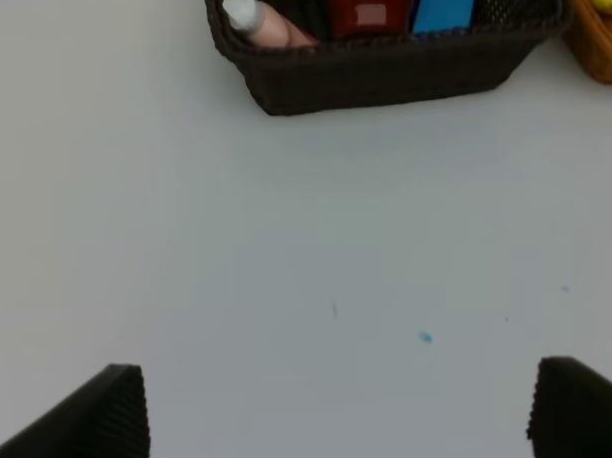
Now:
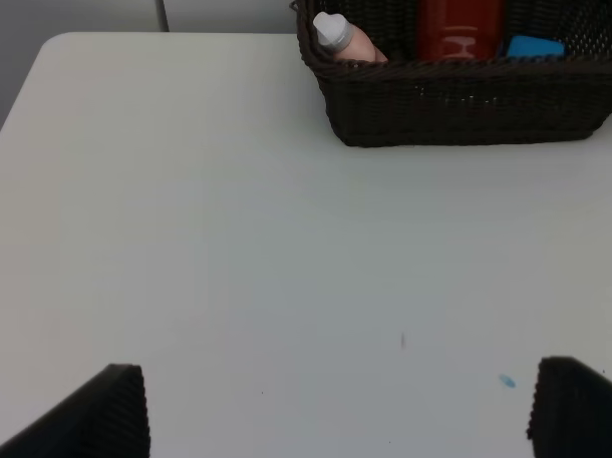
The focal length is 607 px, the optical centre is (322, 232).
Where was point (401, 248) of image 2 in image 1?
[330, 222]
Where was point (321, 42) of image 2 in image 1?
[233, 26]
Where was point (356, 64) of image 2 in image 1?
[271, 51]
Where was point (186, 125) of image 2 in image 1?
[106, 107]
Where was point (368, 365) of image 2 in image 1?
[308, 342]
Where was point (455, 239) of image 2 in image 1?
[379, 207]
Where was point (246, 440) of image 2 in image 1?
[206, 425]
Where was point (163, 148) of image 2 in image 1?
[86, 137]
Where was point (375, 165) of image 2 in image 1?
[300, 136]
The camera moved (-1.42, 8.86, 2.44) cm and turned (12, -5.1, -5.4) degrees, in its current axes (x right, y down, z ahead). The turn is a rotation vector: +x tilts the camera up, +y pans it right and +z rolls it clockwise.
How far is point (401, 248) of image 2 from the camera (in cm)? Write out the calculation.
Same point in image 1: (330, 222)
Lens distortion: small
Without the rotation = (330, 222) rotated by (-12, 5.1, 5.4) degrees = (380, 354)
Shift in y = 354 - 248 = 106 px
Pixels from centre = 354 - 232 = 122 px
Depth = (focal length · move down - pixels from centre · move ahead) / shift = (607 · 8.86 - 122 · 2.44) / 106 = (5378.02 - 297.68) / 106 = 5080.34 / 106 = 47.9 cm
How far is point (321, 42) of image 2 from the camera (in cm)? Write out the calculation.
Same point in image 1: (233, 26)
Lens distortion: small
Without the rotation = (233, 26) rotated by (-12, 5.1, 5.4) degrees = (303, 157)
Shift in y = 157 - 42 = 115 px
Pixels from centre = 157 - 232 = -75 px
Depth = (focal length · move down - pixels from centre · move ahead) / shift = (607 · 8.86 - (-75) · 2.44) / 115 = (5378.02 - (-183)) / 115 = 5561.02 / 115 = 48.4 cm
